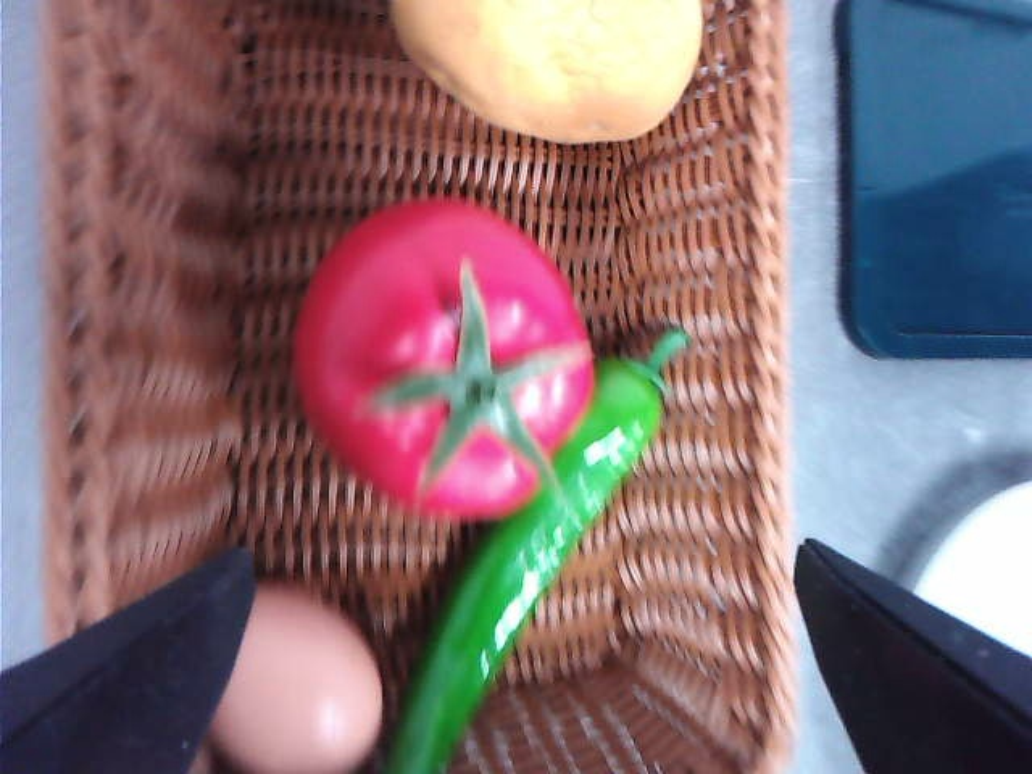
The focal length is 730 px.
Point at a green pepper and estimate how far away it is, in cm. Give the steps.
Pixel: (521, 555)
Opposite edges: (495, 527), (561, 568)
Size in pixels = sqrt((561 - 495)^2 + (568 - 527)^2) = 78 px
Physical size: about 2.4 cm
Distance = focal length * physical size / size in pixels = 730 * 2.4 / 78 = 22.5 cm
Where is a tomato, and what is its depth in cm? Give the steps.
Pixel: (445, 374)
Opposite edges: (311, 281), (573, 429)
Size in pixels = sqrt((573 - 311)^2 + (429 - 281)^2) = 301 px
Physical size: about 7.8 cm
Distance = focal length * physical size / size in pixels = 730 * 7.8 / 301 = 18.9 cm
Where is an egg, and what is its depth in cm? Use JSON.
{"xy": [299, 710], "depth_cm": 19.8}
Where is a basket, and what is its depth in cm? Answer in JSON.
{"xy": [223, 133], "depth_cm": 22.0}
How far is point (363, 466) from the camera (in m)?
0.183
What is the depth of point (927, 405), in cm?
32.2
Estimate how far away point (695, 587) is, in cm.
23.8
